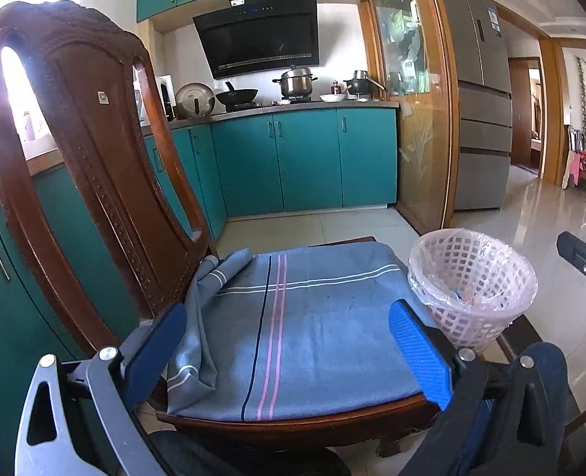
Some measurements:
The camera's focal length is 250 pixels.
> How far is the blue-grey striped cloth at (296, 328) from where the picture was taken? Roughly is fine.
around 38 centimetres
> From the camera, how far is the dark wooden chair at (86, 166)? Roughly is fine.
around 22 centimetres
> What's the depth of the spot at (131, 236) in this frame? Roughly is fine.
around 29 centimetres
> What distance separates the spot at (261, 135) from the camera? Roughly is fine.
around 155 centimetres
